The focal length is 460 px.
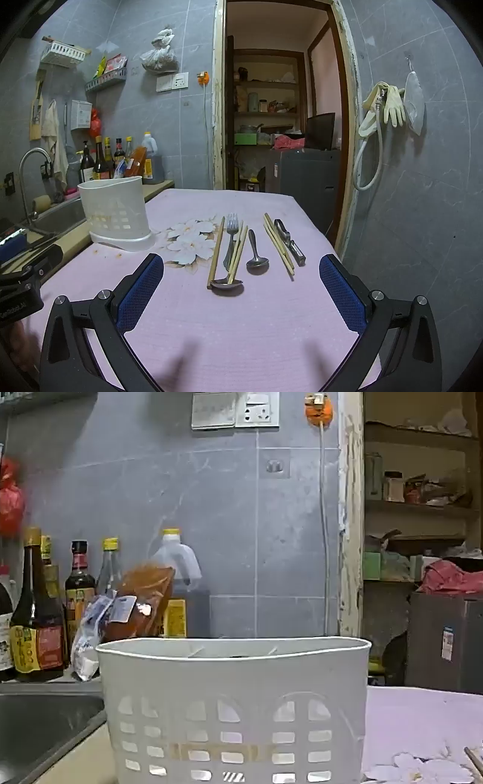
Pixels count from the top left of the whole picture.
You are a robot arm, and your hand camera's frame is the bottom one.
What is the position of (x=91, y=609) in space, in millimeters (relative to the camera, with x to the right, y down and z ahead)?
(-268, 28, 790)

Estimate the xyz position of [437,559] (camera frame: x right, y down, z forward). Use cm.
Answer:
(87.9, -16.7, 195.9)

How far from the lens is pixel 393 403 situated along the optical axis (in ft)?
7.013

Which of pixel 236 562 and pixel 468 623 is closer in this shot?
pixel 236 562

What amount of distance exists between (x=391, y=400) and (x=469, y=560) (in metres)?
0.922

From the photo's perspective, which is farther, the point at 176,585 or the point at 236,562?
the point at 236,562

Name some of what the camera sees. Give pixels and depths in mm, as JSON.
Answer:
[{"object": "white slotted utensil holder", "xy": [237, 735], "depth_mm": 268}]

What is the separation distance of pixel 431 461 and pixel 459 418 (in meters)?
0.283

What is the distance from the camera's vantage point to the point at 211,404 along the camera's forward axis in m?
0.889

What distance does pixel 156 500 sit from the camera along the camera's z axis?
0.919 metres

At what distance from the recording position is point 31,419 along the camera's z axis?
3.139 ft

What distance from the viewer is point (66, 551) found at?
0.949 metres

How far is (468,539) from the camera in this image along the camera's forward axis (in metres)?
2.068

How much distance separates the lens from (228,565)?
903 millimetres

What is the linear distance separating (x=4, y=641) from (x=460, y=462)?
218.0 centimetres

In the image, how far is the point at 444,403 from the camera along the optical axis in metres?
2.087

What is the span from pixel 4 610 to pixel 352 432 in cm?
74.0
